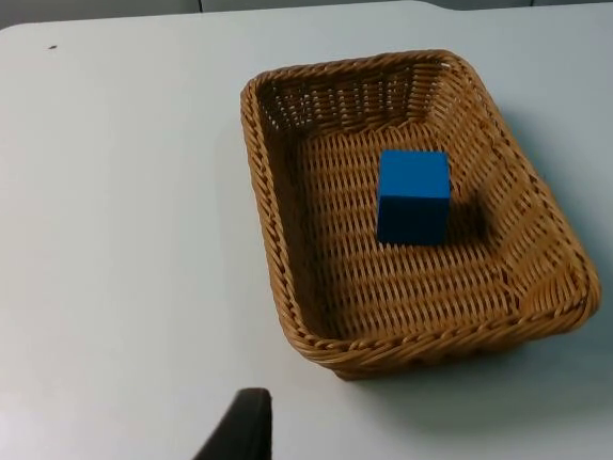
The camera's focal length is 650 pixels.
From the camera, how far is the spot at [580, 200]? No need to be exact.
544 millimeters
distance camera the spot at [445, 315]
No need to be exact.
464 millimeters
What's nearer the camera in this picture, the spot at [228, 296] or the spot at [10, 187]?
the spot at [228, 296]
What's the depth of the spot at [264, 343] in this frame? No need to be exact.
463 millimeters
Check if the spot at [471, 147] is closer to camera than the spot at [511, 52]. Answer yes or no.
yes
